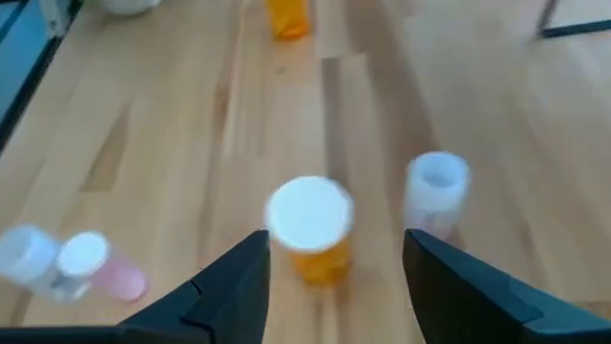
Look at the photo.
Question: Check which of point (199, 243) and the pink bottle at (95, 266) is farther from the camera.
Answer: Point (199, 243).

Question: Need depth of the pale bottle at (435, 190) from the camera. Answer in cm. No need to be exact.
Answer: 21cm.

Question: I want to know how far the wide white cap at (308, 229) is from the camera. Answer in cm. No need to be exact.
Answer: 21cm.

Question: Which of the two, point (280, 261) or point (383, 99), is further from the camera?
Answer: Point (383, 99).

Question: Am I right that point (428, 220) is closer to the camera than point (368, 21), or not?
Answer: Yep.

Question: Measure how far the pale bottle at (435, 190) and the pink bottle at (95, 266) are from each other. Answer in cm. No need to be exact.
Answer: 20cm.

